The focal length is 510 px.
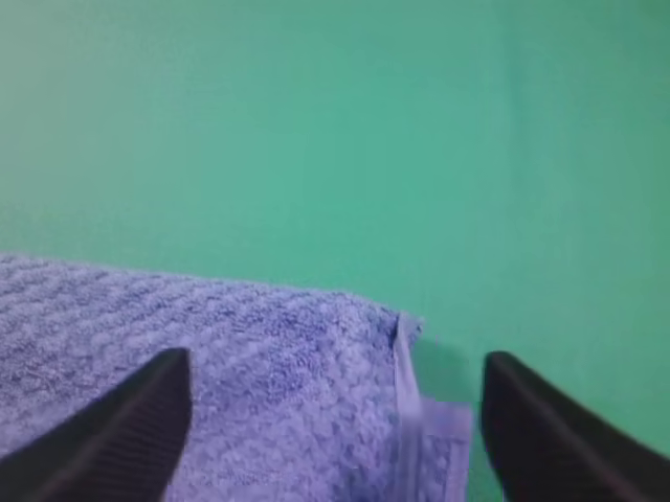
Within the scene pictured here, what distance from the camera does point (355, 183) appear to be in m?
0.226

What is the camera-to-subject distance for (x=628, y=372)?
211 mm

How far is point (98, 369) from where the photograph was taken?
0.173 m

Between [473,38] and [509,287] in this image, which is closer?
[509,287]

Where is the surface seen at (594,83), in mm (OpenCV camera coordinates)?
(122, -73, 246)

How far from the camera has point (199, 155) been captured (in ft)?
0.740

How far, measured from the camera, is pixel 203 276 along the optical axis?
0.211m

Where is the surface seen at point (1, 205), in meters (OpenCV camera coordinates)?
(-0.138, -0.013, 0.215)

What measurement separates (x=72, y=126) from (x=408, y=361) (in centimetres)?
17.4

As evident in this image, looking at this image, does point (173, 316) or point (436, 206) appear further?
point (436, 206)

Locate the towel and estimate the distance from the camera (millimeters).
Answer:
(209, 355), 176 millimeters

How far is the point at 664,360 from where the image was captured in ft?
0.700

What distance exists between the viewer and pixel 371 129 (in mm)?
234

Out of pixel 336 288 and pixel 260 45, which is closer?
pixel 336 288

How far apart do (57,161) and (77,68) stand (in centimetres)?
4.6

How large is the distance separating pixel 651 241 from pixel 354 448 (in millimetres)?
161

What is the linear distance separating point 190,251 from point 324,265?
5.6 centimetres

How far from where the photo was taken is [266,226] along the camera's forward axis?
0.717 ft
